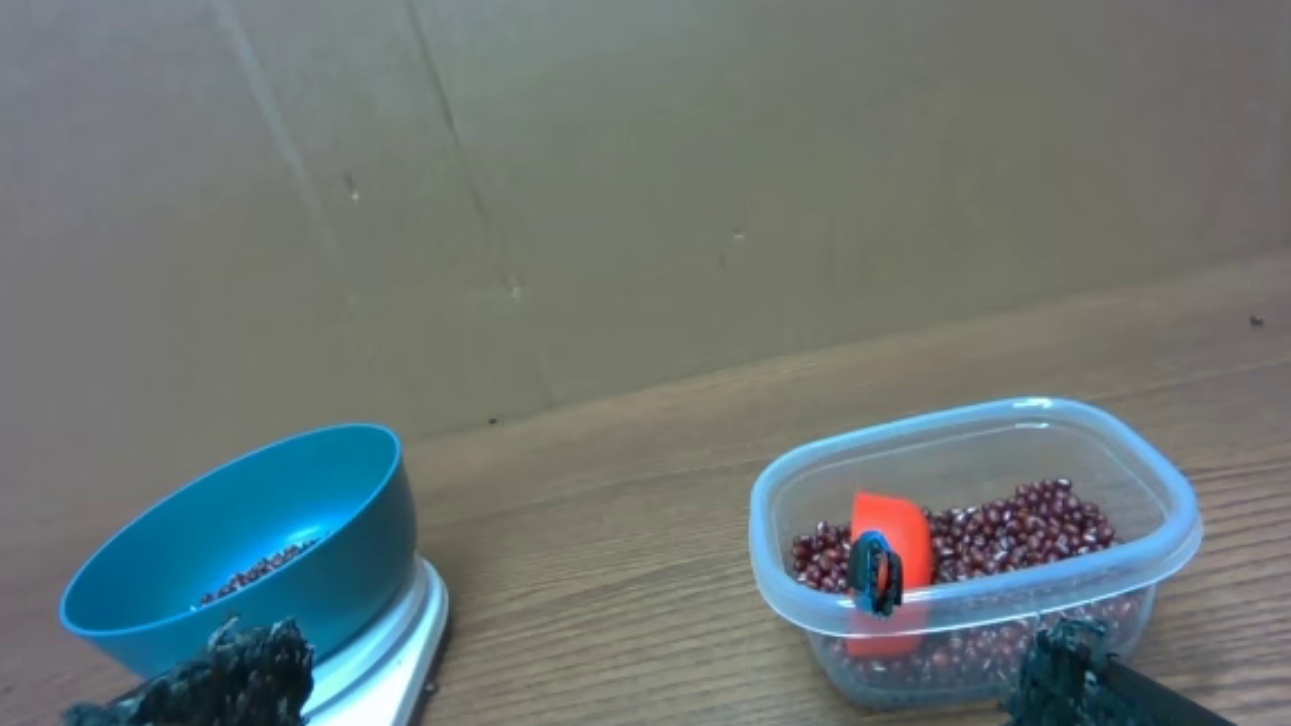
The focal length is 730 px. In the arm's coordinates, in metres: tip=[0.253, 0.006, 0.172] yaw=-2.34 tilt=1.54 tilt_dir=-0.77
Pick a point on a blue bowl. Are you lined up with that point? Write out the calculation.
Blue bowl: at (319, 487)
Spot straight below the gripper: below the image
Gap right in the image ≈ -0.256 m
Gap up in the image ≈ 0.310 m
Image right, in the arm's axes = (cos(yaw), sin(yaw)) = (cos(-2.34), sin(-2.34)) = (-0.696, -0.718)
Image up, in the arm's axes = (-sin(yaw), cos(yaw)) = (0.718, -0.696)
Move = gap right × image right + gap up × image up = -0.256 × (-0.696, -0.718) + 0.310 × (0.718, -0.696) = (0.401, -0.032) m
Goal = tip + move = (0.253, 0.006) + (0.401, -0.032) = (0.654, -0.026) m
Distance to move = √(0.401² + (-0.032)²) = 0.402 m
Lined up (within 0.02 m)? 0.402 ≥ 0.02, so no
